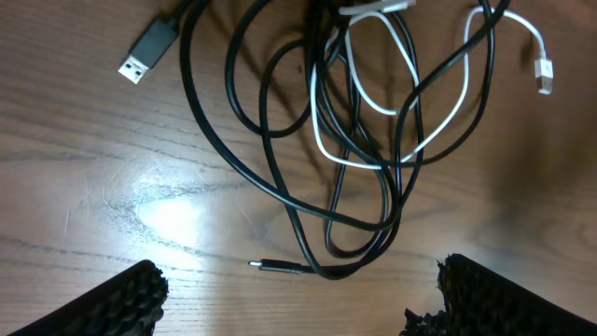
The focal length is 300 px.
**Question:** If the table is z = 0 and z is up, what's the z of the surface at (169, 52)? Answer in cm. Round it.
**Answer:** Its height is 0 cm.

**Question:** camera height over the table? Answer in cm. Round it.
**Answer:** The camera is at 21 cm.

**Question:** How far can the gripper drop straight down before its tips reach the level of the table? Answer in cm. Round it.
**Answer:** The drop is 14 cm.

